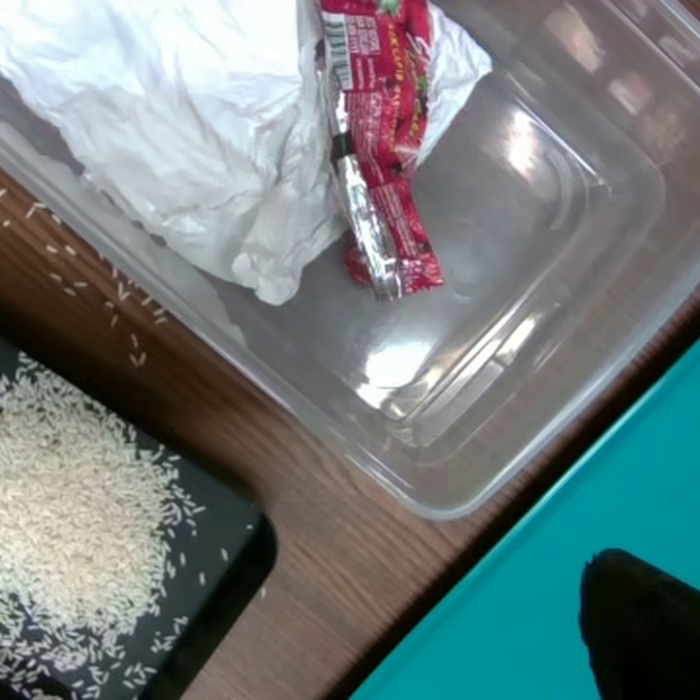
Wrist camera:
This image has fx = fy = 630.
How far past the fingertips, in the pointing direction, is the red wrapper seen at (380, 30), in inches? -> Approximately 9.0 in
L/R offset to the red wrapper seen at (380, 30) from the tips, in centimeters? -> 4.1 cm to the right
